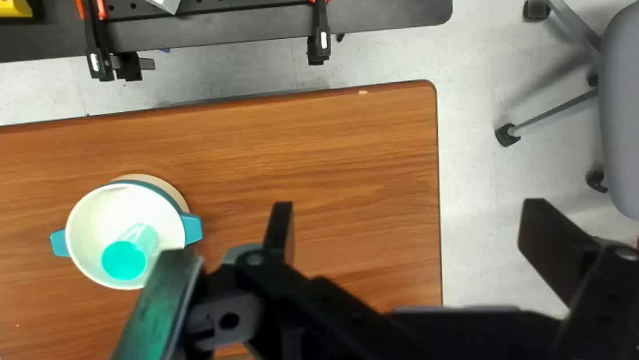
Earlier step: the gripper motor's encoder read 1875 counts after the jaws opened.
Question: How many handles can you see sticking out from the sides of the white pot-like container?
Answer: Two handles.

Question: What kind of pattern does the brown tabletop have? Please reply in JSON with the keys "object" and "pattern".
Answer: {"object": "brown tabletop", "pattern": "wood grain"}

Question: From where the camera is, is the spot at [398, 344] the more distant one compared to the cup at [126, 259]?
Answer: No.

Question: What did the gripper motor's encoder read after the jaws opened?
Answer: It read 1875 counts.

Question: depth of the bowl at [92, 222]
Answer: Approx. 50.7 centimetres.

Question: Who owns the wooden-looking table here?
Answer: The photo can't tell me who owns the table.

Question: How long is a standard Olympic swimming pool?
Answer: An Olympic swimming pool is 50 metres long.

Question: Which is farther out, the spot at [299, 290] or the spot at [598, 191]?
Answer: The spot at [598, 191].

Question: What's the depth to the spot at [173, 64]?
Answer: Approx. 118.6 centimetres.

